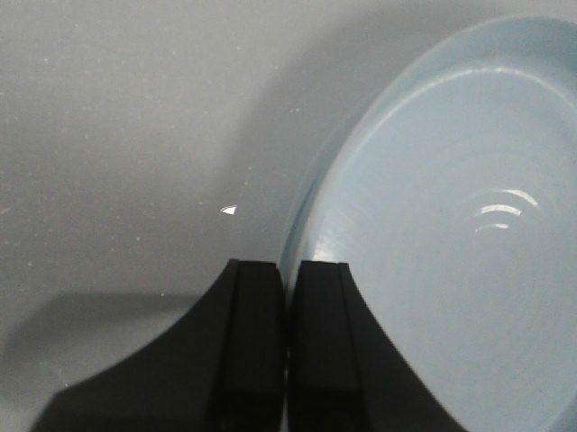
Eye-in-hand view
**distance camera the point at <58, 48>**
10.1 centimetres

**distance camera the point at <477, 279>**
16.5 centimetres

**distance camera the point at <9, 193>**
10.2 centimetres

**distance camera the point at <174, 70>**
11.2 centimetres

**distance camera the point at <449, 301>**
16.1 centimetres

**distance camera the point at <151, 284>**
11.9 centimetres

